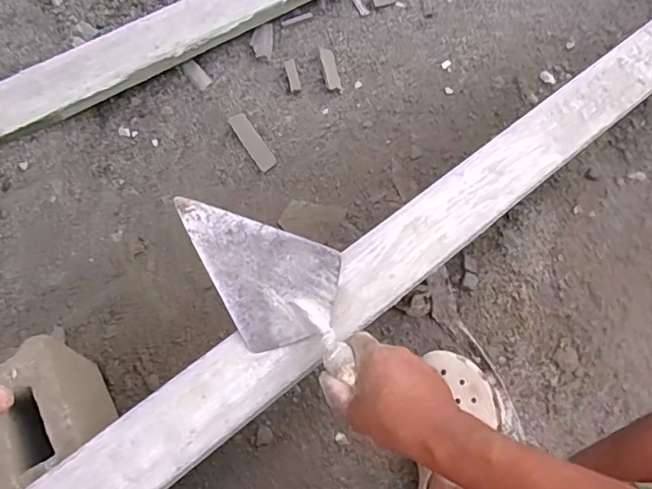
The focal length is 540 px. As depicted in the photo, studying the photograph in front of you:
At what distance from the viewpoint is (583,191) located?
0.90 metres

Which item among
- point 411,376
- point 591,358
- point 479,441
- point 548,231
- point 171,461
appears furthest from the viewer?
point 548,231

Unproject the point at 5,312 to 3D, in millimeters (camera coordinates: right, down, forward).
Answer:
(-459, 97, 754)

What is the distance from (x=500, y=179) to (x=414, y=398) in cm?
34.2

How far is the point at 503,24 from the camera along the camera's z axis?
1.05m

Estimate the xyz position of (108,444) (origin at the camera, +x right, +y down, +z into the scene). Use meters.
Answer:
(-0.203, 0.187, 0.496)

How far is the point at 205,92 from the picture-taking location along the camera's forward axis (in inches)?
35.78

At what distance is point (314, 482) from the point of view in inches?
27.45

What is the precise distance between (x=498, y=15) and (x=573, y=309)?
594 mm

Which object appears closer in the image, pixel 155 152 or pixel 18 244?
pixel 18 244

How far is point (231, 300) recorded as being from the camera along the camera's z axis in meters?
0.54

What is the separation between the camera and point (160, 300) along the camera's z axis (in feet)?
2.57

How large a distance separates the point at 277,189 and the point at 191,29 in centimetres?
30.0

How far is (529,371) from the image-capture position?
76.5cm

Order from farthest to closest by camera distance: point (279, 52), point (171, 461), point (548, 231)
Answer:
point (279, 52) > point (548, 231) > point (171, 461)

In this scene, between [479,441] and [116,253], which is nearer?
[479,441]

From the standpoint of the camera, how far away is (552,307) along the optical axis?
802 millimetres

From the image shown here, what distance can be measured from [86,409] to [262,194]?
402mm

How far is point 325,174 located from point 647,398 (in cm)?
55.6

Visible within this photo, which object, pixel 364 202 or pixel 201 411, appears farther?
pixel 364 202

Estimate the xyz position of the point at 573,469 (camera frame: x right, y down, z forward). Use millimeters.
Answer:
(159, 145, 354)

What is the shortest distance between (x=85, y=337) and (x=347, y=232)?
16.22 inches

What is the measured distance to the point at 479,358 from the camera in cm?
77.1
